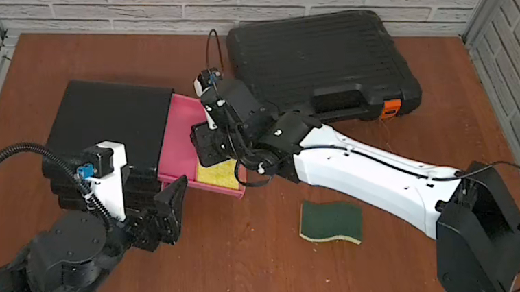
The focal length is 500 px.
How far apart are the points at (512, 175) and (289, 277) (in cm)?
51.2
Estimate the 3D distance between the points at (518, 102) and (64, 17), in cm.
107.0
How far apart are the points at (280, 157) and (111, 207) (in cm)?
21.3
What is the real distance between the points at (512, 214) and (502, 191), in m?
0.026
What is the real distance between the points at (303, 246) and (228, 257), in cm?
13.9
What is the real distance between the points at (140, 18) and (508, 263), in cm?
95.0
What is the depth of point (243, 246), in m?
0.902
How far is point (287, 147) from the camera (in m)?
0.612
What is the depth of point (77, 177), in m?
0.559
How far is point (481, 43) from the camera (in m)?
1.247
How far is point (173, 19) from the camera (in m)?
1.248
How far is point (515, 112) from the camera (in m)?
1.103
